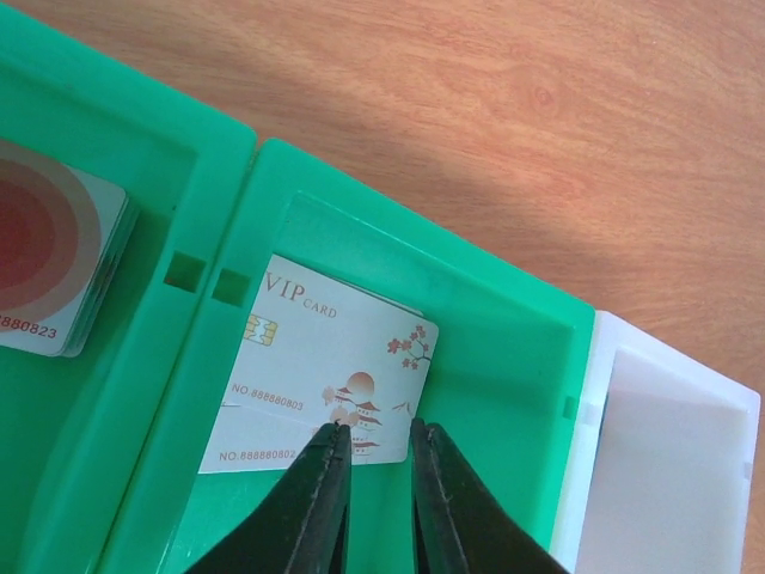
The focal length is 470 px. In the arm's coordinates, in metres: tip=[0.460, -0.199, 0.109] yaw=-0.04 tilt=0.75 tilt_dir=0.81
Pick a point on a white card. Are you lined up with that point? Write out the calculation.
White card: pixel (330, 353)
Spot straight below the gripper: (262, 395)
Offset right in the picture: about 0.025 m
Offset up in the picture: about 0.014 m
Picture right, in the arm's axes = (cos(yaw), sin(yaw)) = (cos(-0.04), sin(-0.04)) = (0.999, -0.040)
Picture up, in the arm's axes = (-sin(yaw), cos(yaw)) = (0.040, 0.999)
Move = offset right * picture right + offset up * picture up = 0.025 * (0.999, -0.040) + 0.014 * (0.040, 0.999) = (0.026, 0.013) m
New position = tip + move = (0.460, -0.199) + (0.026, 0.013) = (0.486, -0.186) m
Length of the move = sqrt(0.026^2 + 0.013^2) = 0.029 m
Lined up (within 0.02 m)? 0.029 >= 0.02, so no
